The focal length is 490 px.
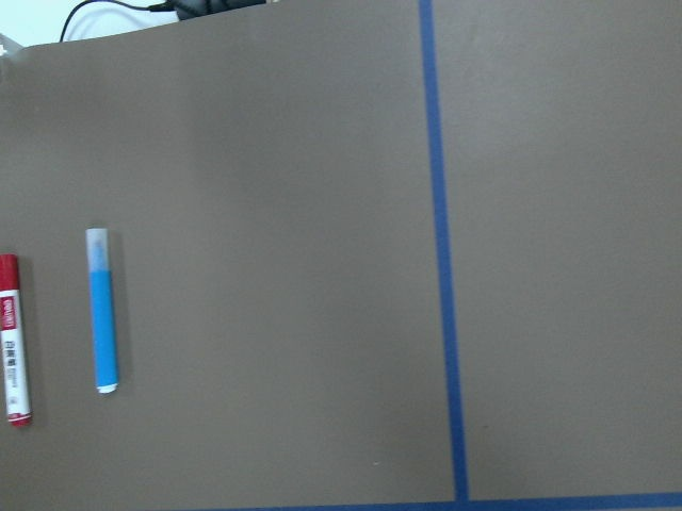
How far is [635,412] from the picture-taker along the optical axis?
13.55 inches

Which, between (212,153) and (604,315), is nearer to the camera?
(604,315)

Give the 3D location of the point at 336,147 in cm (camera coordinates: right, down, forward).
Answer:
(-0.4, -8.4, 38.5)

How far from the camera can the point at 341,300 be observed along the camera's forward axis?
380mm

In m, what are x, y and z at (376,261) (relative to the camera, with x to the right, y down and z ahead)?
(0.027, 0.006, 0.377)

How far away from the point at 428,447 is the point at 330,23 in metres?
0.34

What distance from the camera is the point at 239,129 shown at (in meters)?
0.40

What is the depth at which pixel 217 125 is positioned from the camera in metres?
0.40

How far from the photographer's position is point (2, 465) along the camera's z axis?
1.381ft

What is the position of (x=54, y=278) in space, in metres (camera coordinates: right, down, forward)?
(-0.245, 0.021, 0.420)

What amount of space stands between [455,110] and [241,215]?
186 mm

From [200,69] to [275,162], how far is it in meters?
0.10

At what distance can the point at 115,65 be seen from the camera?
417 mm

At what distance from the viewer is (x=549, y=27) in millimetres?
362

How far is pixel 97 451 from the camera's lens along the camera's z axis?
40.7 cm

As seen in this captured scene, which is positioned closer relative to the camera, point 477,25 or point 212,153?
point 477,25

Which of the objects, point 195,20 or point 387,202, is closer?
point 387,202

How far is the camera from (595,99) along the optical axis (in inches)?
13.99

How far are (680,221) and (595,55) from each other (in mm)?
133

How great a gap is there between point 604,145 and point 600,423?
0.20 m

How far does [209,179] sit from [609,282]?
0.31 meters
